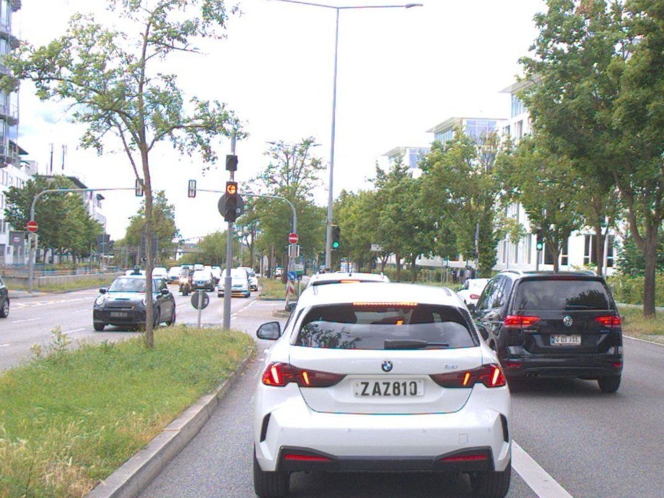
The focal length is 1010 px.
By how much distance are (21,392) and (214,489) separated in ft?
14.4

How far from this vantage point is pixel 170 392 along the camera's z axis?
36.0ft

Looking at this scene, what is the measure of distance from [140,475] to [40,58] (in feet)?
33.2

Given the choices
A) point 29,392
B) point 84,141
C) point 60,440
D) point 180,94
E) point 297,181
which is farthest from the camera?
point 297,181

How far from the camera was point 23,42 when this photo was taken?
16.1m

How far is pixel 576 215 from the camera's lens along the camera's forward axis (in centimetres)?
4236

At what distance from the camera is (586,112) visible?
110ft

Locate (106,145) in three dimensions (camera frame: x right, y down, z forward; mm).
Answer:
(-3848, -1675, 17451)

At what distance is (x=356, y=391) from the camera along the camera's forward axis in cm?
654

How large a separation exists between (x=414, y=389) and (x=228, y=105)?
33.7ft

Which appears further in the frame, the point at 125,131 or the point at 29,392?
the point at 125,131

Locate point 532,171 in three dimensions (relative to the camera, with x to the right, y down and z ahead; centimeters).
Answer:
(782, -287, 3917)

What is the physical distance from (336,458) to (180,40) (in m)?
11.1

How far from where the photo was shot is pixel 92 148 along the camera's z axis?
17215 millimetres

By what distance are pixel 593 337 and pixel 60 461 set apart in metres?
7.87

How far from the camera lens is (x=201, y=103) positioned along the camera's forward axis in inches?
621

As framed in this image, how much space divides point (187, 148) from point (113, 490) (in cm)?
1070

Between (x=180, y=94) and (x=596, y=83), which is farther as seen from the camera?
(x=596, y=83)

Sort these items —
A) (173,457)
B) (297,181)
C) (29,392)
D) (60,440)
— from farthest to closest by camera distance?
(297,181), (29,392), (173,457), (60,440)

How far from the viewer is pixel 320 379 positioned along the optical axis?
6457mm

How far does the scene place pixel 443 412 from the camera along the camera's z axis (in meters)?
6.45

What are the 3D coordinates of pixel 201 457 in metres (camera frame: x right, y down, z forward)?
(-1.11, 1.69, 8.59)

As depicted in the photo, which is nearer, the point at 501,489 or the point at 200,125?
the point at 501,489
